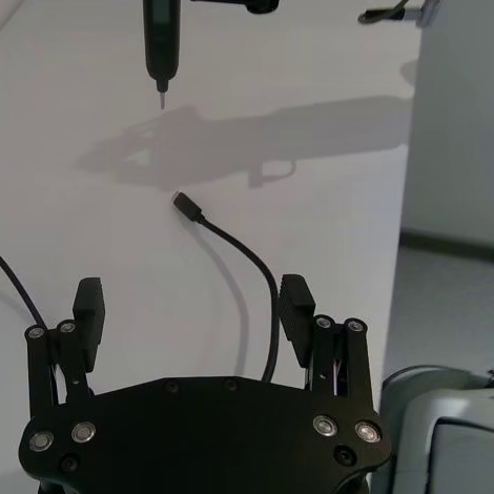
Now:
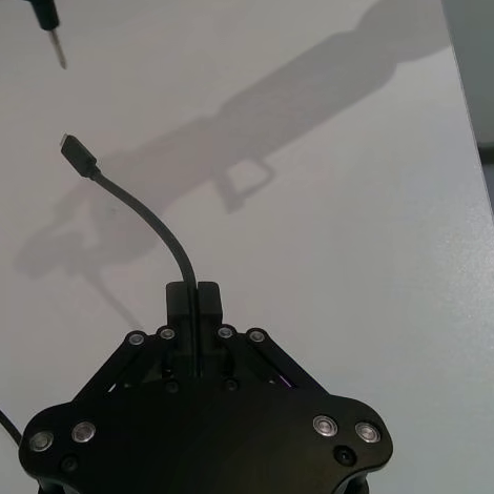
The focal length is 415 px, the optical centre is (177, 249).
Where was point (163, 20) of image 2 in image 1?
[213, 41]
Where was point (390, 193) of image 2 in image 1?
[347, 236]
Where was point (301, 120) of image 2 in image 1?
[298, 158]
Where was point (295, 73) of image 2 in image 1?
[306, 120]
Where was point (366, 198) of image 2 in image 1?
[327, 233]
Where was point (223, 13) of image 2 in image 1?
[264, 51]
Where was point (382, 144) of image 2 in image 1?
[354, 196]
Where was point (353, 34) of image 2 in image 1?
[362, 104]
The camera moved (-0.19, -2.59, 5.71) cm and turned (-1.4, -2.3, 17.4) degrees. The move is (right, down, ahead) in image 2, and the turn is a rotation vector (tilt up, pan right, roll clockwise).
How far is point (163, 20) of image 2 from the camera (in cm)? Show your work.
Match in image 1: (213, 41)
Lens distortion: small
Without the rotation = (213, 41) rotated by (1.4, 2.3, -17.4) degrees = (164, 24)
Parallax in y = 24 - 20 = 4 px, too small to triangulate
Depth: about 49.4 cm
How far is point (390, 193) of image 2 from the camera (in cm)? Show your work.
Match in image 1: (347, 236)
Lens distortion: small
Without the rotation = (347, 236) rotated by (1.4, 2.3, -17.4) degrees = (353, 172)
Parallax in x = 353 - 390 = -37 px
Pixels from centre = 353 - 177 = 176 px
Depth = (focal length * move right - pixels from centre * move ahead) / parallax = (415 * (-0.19) - 176 * 5.71) / (-37) = (-78.85 - 1004.96) / (-37) = -1083.81 / (-37) = 29.3 cm
